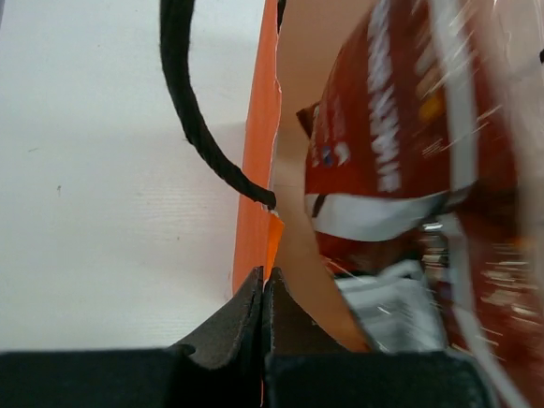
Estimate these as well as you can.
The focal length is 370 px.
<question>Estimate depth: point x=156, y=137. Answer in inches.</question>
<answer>roughly 15.5 inches</answer>
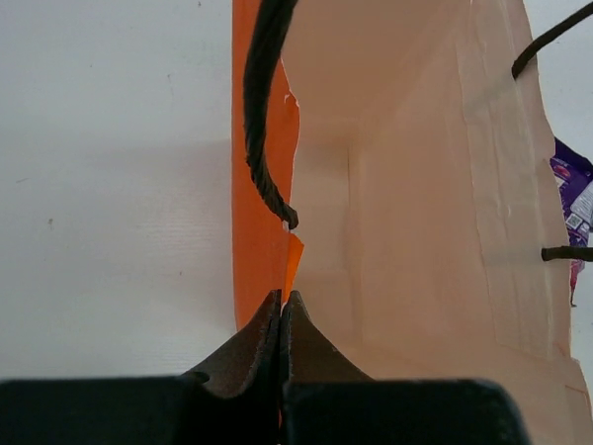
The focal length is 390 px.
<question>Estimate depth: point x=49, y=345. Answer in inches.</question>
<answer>roughly 13.7 inches</answer>
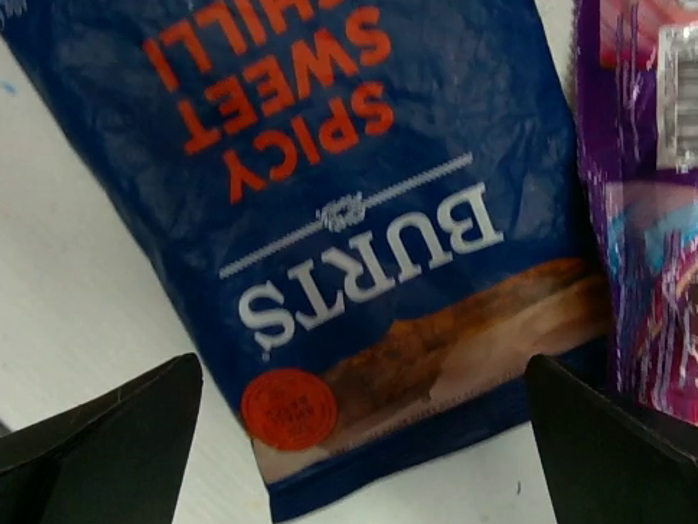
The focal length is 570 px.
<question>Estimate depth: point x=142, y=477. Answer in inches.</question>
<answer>roughly 4.3 inches</answer>
